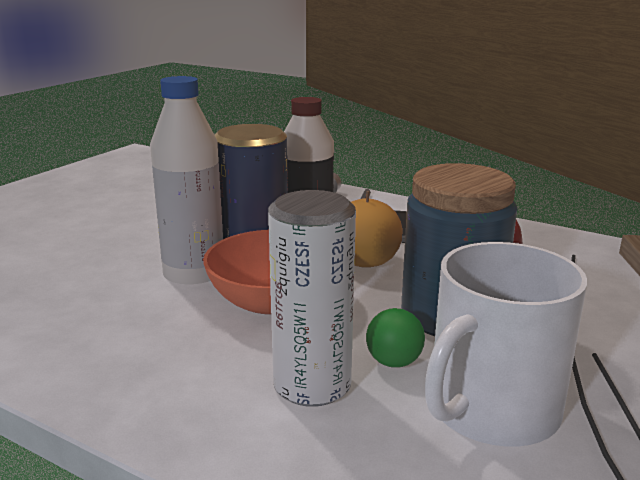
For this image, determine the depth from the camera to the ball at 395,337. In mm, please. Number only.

463

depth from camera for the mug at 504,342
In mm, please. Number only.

383

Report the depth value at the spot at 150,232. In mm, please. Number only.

710

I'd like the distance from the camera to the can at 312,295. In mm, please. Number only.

407

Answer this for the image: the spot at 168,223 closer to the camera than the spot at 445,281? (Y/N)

N

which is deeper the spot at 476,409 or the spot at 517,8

spot at 517,8

